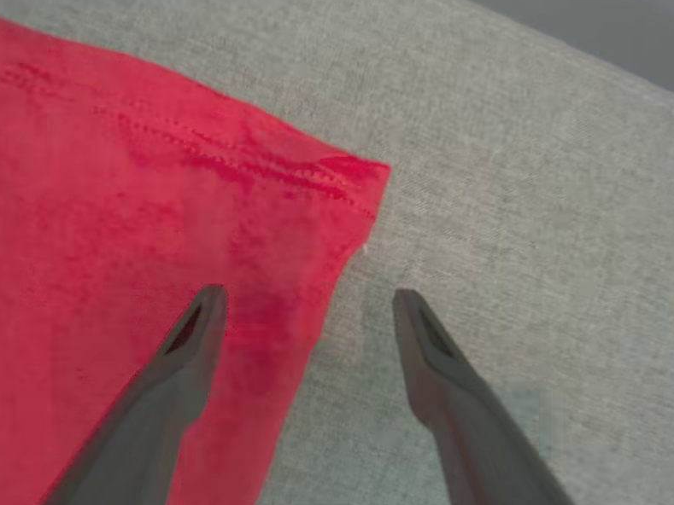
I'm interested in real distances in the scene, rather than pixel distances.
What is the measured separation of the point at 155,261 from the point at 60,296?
2.9 centimetres

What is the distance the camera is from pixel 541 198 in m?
0.157

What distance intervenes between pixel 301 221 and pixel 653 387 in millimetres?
141

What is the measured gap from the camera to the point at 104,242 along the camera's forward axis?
4.60 inches

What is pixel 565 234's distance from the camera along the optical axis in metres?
0.158

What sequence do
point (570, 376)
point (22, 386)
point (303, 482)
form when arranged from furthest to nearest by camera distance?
point (570, 376) > point (303, 482) > point (22, 386)

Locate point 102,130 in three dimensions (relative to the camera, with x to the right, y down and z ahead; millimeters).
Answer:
(-71, -37, 119)

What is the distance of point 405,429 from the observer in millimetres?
140

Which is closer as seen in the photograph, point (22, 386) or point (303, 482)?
point (22, 386)

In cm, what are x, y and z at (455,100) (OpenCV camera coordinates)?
(4.1, -5.3, 15.2)

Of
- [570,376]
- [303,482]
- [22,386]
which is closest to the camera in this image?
[22,386]

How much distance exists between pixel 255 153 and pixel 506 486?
0.105m

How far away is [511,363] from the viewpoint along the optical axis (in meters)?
0.149

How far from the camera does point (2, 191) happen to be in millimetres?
111

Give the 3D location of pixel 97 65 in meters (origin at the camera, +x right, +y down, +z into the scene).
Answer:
(-0.074, -0.058, 0.122)

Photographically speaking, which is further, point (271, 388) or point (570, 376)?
point (570, 376)

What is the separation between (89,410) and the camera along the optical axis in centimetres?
11.3

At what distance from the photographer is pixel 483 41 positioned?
0.151m

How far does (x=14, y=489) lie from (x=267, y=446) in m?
0.073

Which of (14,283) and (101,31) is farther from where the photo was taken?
(101,31)

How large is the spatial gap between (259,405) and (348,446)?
32 mm

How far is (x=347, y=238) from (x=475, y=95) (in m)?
0.070

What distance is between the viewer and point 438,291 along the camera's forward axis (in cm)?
14.5
